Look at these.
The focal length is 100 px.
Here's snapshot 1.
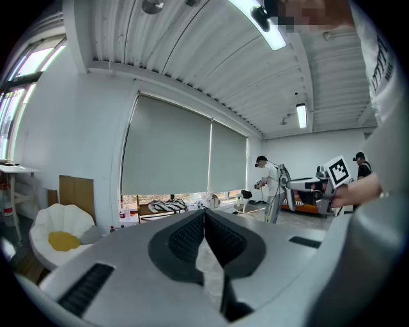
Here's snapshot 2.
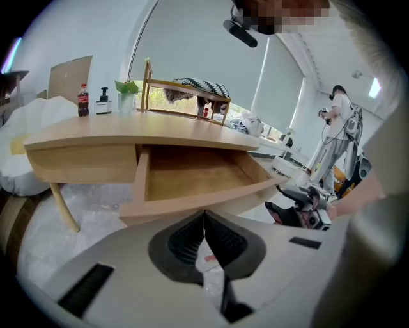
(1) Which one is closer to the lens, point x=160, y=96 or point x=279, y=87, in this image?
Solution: point x=160, y=96
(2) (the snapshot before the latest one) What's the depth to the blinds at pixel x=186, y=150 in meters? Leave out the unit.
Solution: 1.95
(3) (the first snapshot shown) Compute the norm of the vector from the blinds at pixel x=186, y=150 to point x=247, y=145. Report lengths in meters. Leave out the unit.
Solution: 2.46
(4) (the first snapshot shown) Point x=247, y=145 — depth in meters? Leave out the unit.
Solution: 3.36
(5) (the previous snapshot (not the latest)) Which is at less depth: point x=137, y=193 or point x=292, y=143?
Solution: point x=137, y=193
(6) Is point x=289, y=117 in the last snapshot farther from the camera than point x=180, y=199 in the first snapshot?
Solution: Yes.
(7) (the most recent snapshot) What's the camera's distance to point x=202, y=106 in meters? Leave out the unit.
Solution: 1.04
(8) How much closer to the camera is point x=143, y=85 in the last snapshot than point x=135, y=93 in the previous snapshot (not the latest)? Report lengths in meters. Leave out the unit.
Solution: 0.78
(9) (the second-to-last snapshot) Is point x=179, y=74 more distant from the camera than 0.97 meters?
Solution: Yes.
